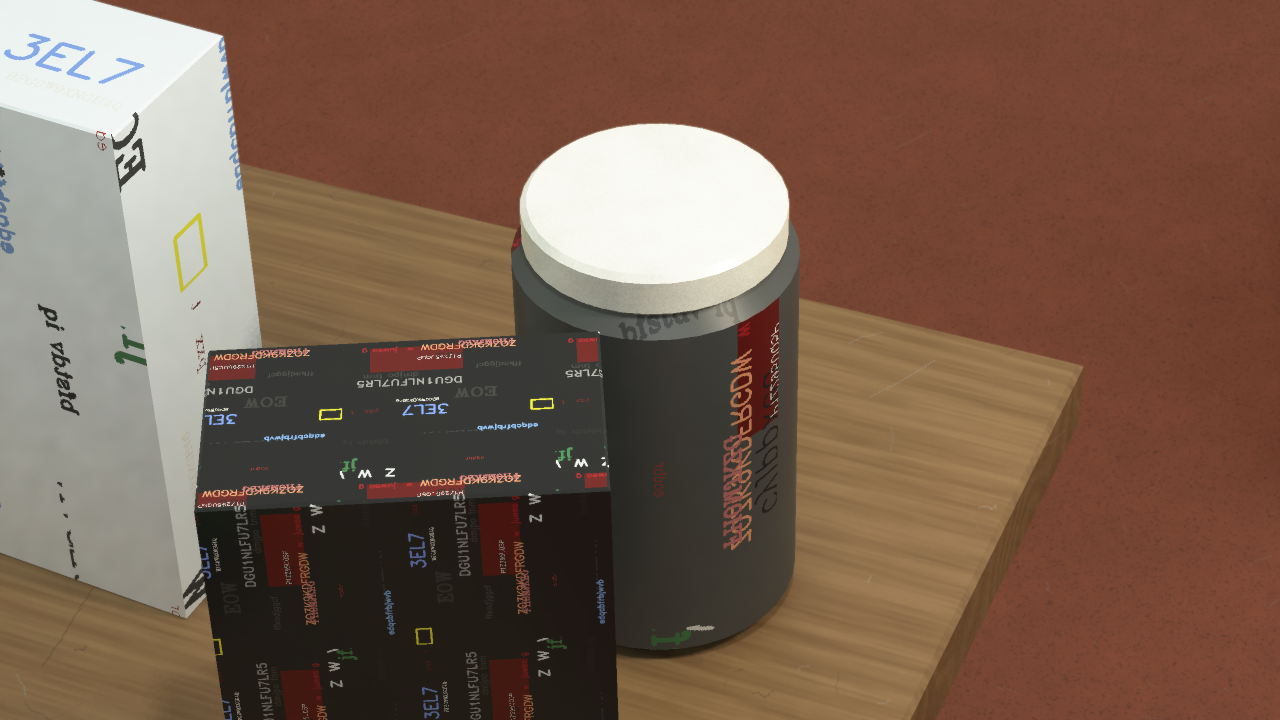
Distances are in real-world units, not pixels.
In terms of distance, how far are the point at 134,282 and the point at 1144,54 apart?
5.151 ft

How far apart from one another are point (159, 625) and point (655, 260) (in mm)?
222

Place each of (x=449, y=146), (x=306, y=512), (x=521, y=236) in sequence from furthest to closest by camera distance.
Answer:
1. (x=449, y=146)
2. (x=521, y=236)
3. (x=306, y=512)

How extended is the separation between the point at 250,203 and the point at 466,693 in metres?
0.40

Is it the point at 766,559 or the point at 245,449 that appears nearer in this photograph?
the point at 245,449

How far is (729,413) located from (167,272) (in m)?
0.17

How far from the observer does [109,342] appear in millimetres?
932

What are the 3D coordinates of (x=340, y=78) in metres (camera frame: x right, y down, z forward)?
(-0.230, -0.216, 2.366)

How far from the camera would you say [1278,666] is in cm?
185.2

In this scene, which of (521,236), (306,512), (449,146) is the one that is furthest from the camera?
(449,146)

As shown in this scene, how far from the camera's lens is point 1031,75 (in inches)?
92.55

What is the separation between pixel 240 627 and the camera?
2.621 ft

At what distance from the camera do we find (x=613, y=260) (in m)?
0.89

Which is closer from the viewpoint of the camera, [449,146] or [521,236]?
[521,236]

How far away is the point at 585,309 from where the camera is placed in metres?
0.90

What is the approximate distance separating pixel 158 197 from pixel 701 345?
0.17m

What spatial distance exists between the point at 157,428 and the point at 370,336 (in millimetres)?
174

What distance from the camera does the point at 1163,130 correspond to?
2290 millimetres

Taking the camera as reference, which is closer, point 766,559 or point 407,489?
point 407,489

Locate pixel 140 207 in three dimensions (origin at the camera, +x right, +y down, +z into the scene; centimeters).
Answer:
(-14.6, -4.5, 90.2)

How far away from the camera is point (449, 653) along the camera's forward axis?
2.653 ft

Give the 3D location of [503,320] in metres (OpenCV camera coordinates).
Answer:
(-0.049, -0.014, 1.116)

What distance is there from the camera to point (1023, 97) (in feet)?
7.64
